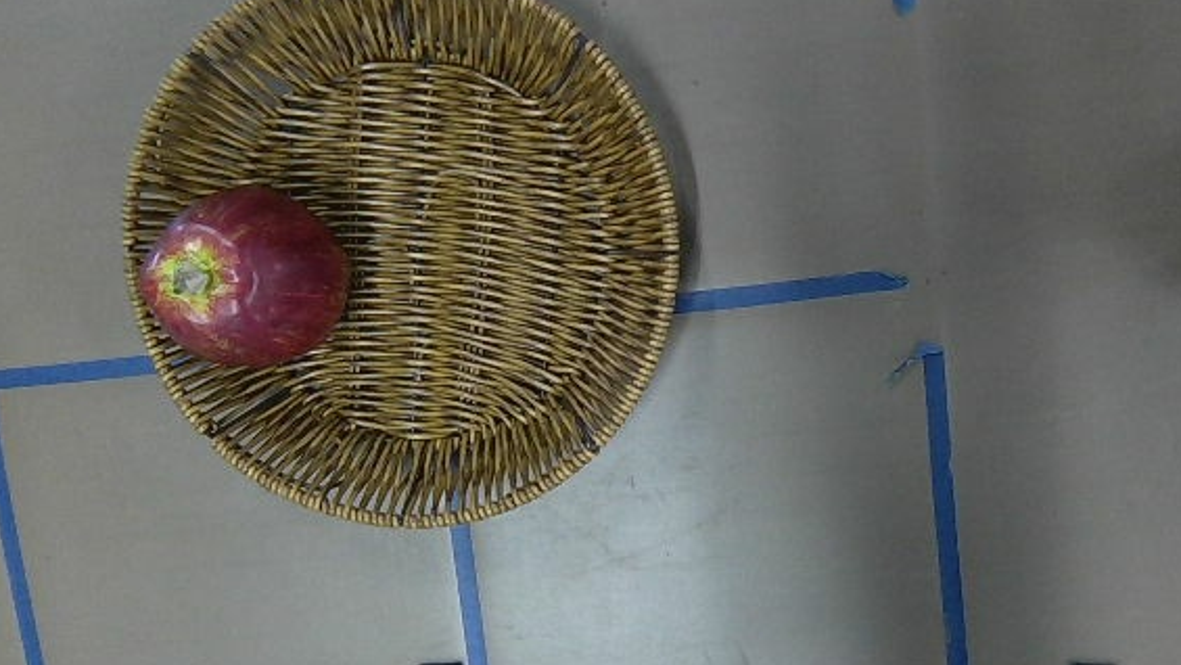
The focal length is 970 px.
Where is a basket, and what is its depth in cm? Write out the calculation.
Pixel: (465, 141)
Opposite edges: (124, 241), (676, 241)
Size in pixels = 676 - 124 = 552 px
Physical size ≈ 25.3 cm
Depth = focal length × physical size / size in pixels = 970 × 25.3 / 552 = 44.5 cm
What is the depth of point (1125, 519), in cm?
46.5
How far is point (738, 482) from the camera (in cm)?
47.6
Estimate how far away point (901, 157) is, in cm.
45.3
